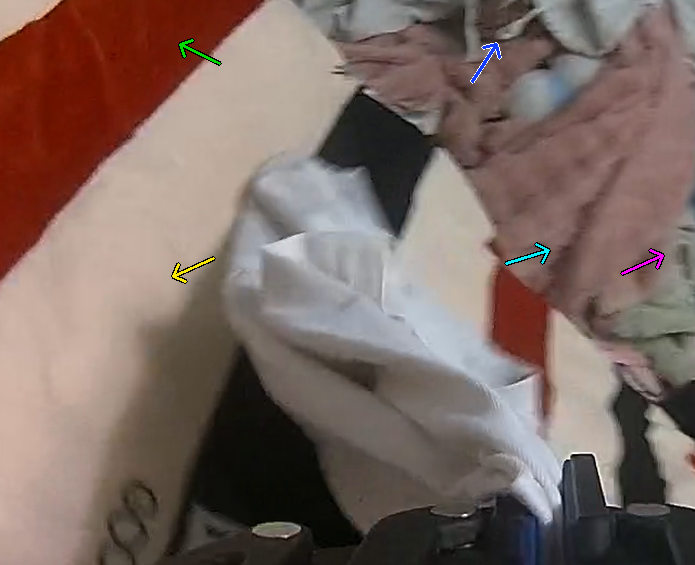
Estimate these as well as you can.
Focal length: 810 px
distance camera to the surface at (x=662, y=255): 1.4 metres
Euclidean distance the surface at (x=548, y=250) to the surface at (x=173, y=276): 1.0 metres
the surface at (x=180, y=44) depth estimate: 0.5 metres
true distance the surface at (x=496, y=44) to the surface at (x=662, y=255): 0.5 metres
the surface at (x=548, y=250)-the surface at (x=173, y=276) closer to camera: the surface at (x=173, y=276)
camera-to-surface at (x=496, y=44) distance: 1.3 metres
